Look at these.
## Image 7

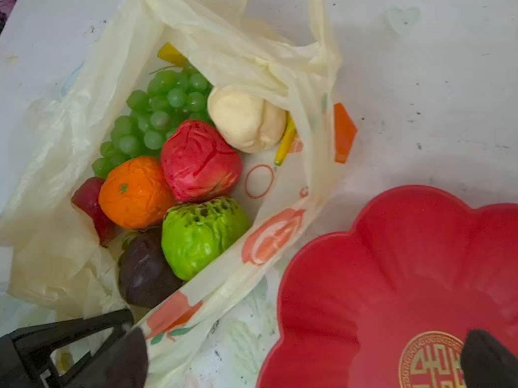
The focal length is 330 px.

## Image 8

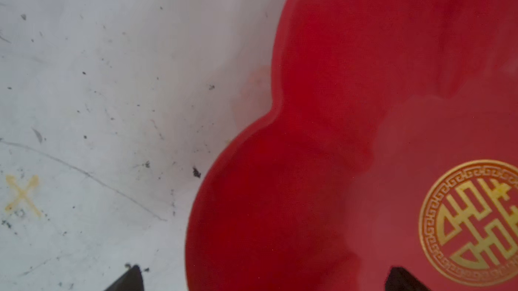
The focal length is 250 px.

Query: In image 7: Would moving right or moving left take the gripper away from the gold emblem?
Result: left
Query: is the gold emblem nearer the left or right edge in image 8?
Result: right
